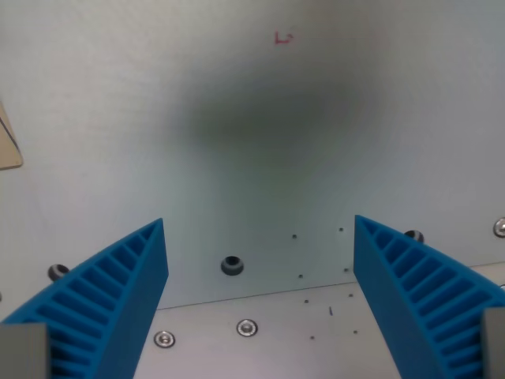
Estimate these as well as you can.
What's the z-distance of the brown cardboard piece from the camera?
The distance between the lens and the brown cardboard piece is 34.1 cm.
